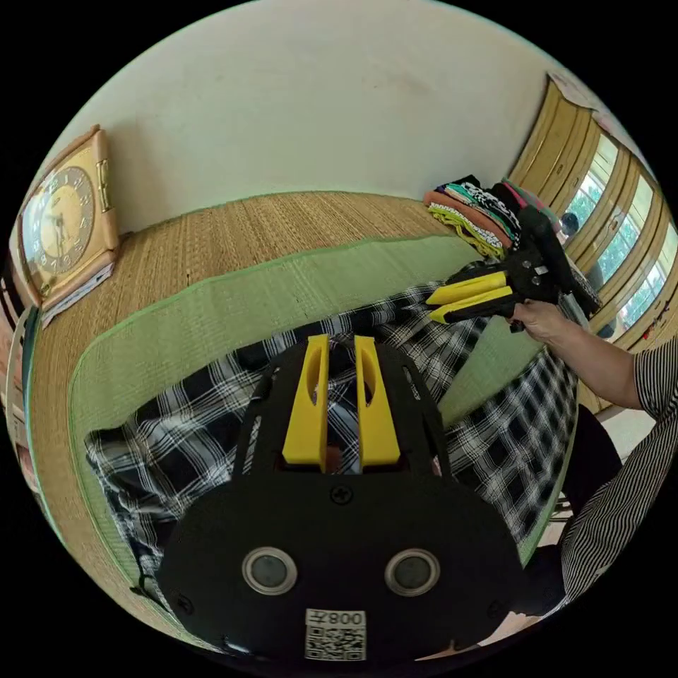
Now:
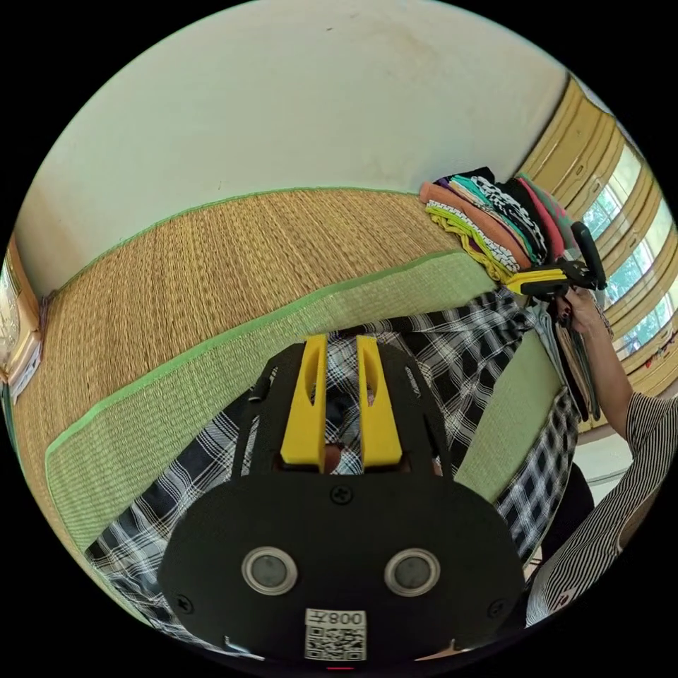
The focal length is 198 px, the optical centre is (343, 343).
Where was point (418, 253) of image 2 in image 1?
[424, 233]
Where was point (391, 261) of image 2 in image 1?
[406, 234]
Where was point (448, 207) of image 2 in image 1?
[444, 206]
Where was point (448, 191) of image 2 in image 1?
[444, 195]
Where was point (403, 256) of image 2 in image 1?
[414, 233]
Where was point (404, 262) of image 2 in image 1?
[414, 236]
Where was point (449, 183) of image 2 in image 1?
[444, 190]
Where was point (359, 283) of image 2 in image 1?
[387, 241]
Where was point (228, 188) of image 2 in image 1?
[294, 185]
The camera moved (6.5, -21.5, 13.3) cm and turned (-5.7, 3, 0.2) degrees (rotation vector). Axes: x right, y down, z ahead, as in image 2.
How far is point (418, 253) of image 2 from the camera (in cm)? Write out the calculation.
Same point in image 1: (424, 233)
Lens distortion: too large to triangulate
Depth by eye ≈ 40.1 cm
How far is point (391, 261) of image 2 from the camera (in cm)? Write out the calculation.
Same point in image 1: (406, 234)
Lens distortion: too large to triangulate
Depth by eye ≈ 36.8 cm
